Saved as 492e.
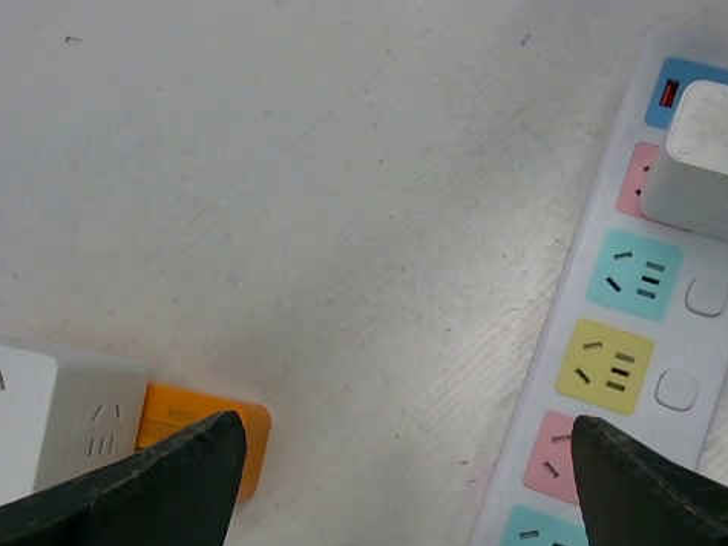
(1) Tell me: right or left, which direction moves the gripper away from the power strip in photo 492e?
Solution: left
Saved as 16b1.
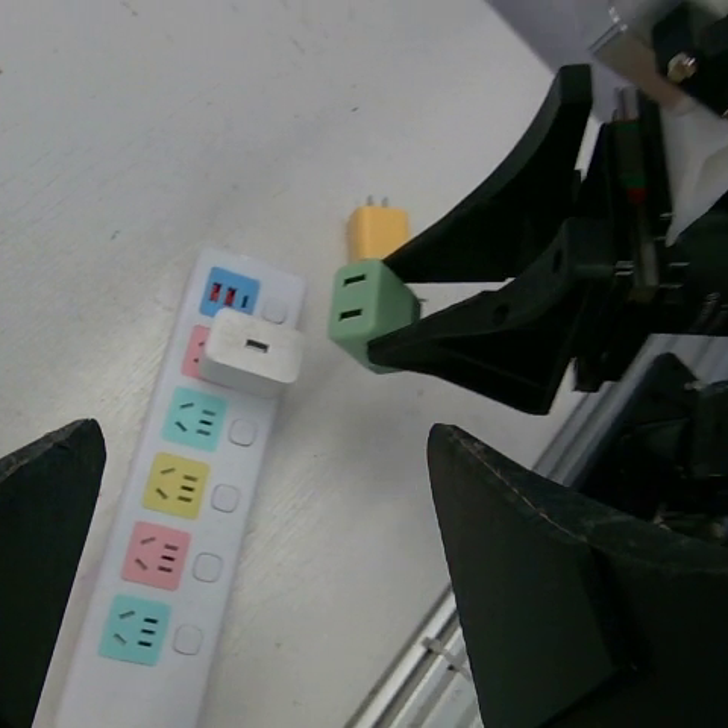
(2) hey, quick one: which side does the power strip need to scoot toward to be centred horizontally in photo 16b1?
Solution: right
